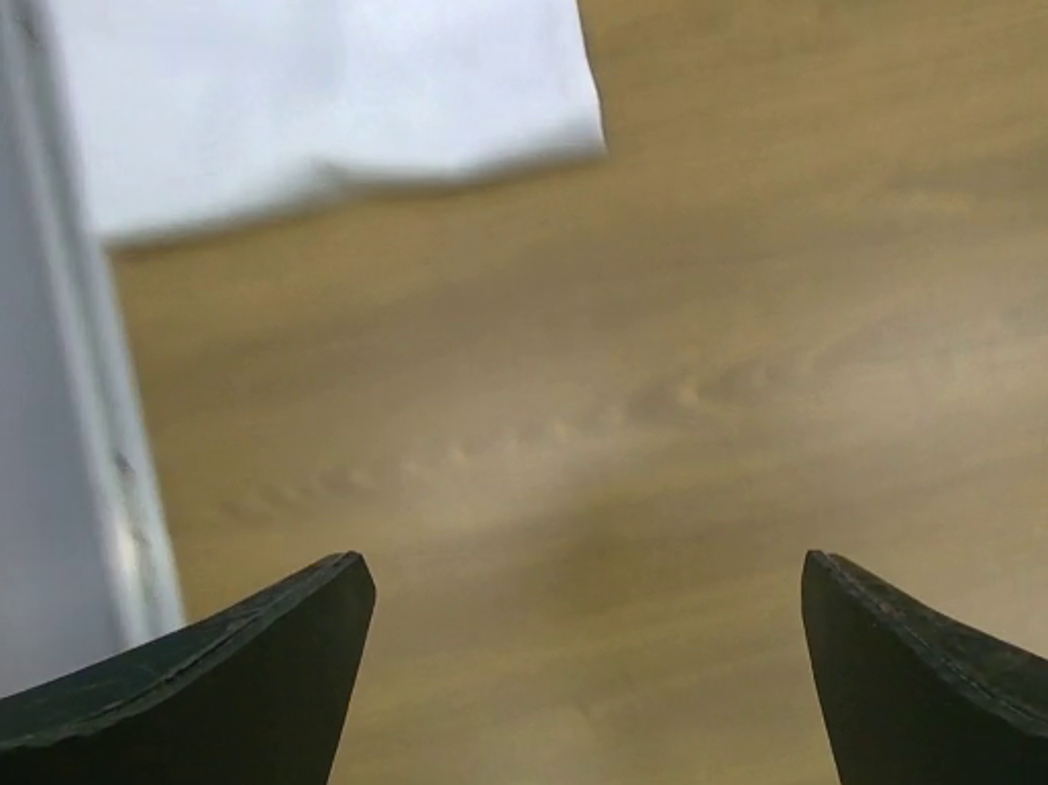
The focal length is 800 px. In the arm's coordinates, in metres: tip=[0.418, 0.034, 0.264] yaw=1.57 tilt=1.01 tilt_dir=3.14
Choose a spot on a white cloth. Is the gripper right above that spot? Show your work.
White cloth: pixel (231, 100)
Spot straight below the gripper: (602, 573)
Error right in the picture: about -0.175 m
Error up in the picture: about 0.223 m
Picture right, in the arm's axes = (cos(yaw), sin(yaw)) = (cos(1.57), sin(1.57)) = (0.001, 1.000)
Picture up, in the arm's axes = (-sin(yaw), cos(yaw)) = (-1.000, 0.001)
Move = error right * picture right + error up * picture up = -0.175 * (0.001, 1.000) + 0.223 * (-1.000, 0.001) = (-0.223, -0.175) m
New position = tip + move = (0.418, 0.034) + (-0.223, -0.175) = (0.195, -0.141) m
Length of the move = sqrt((-0.223)^2 + (-0.175)^2) = 0.283 m
Lined up (within 0.02 m)? 0.283 >= 0.02, so no
